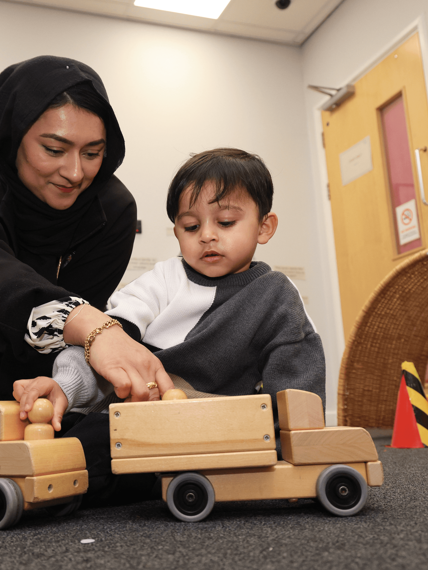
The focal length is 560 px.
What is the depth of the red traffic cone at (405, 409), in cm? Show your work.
Edges: (403, 376), (423, 447)
Actual span ≈ 23.9 cm
Span in pixels = √((423 - 403)² + (447 - 376)²) = 74 px
Depth = focal length × actual span / span in pixels = 560 × 23.9 / 74 = 180.9 cm
